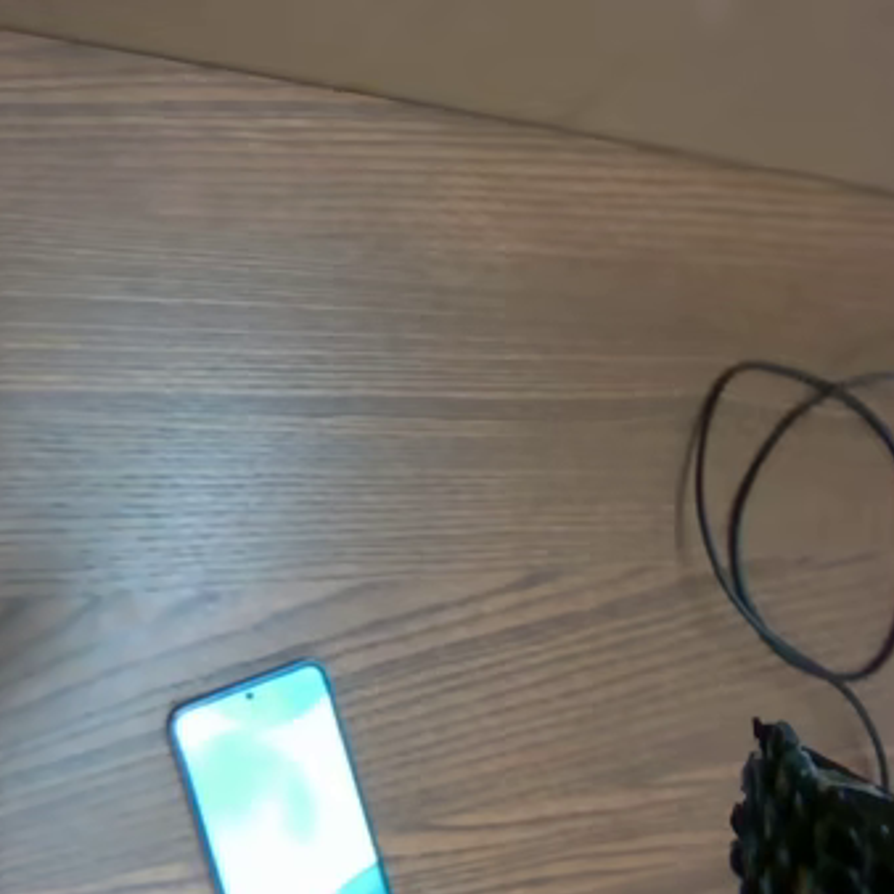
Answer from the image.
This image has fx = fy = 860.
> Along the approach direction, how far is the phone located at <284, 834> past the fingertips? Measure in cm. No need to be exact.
21cm
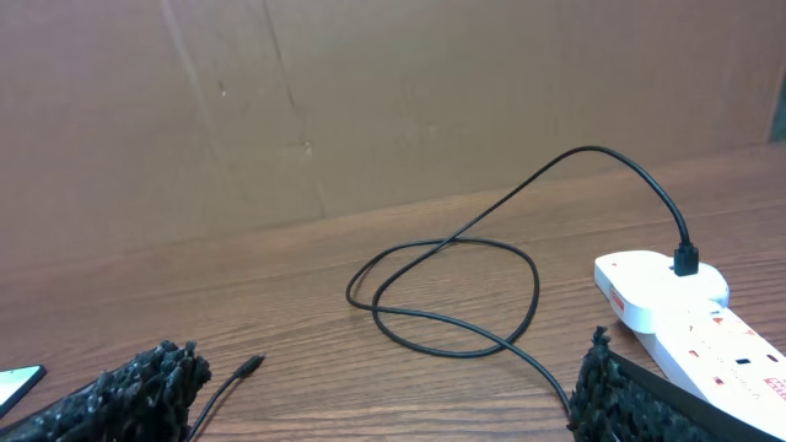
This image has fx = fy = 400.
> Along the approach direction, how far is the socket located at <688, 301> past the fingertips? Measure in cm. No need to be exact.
15cm
